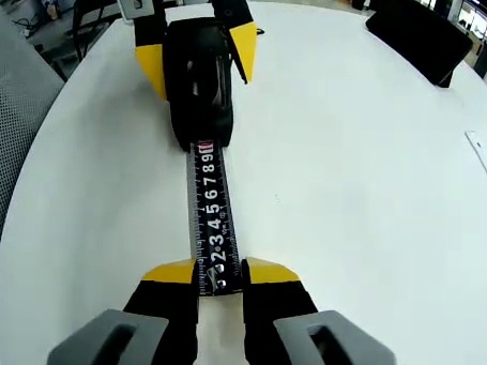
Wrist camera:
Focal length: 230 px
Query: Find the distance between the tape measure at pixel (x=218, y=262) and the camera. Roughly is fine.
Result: ~12 cm
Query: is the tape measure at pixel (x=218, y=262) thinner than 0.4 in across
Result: No
